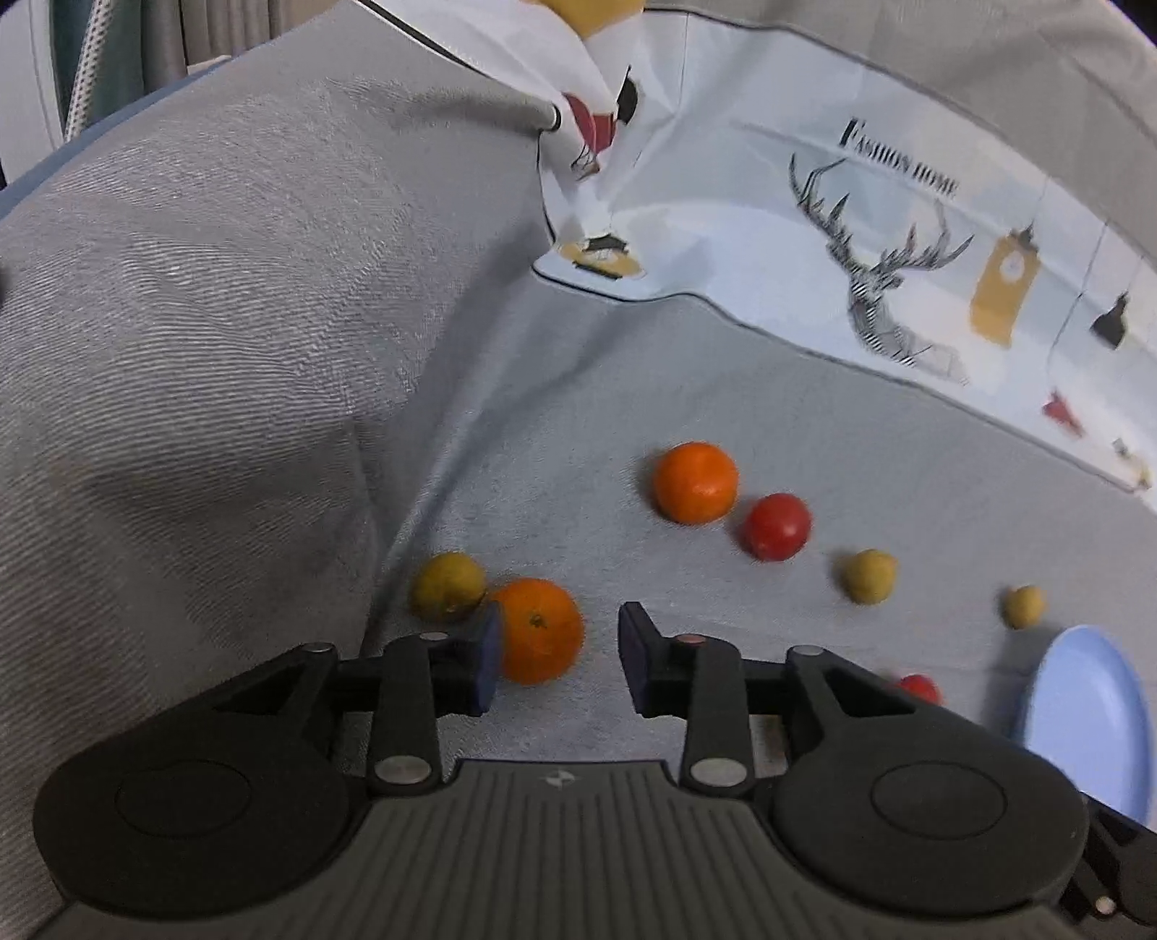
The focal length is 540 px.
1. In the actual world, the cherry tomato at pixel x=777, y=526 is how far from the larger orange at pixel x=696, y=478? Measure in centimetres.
4.4 centimetres
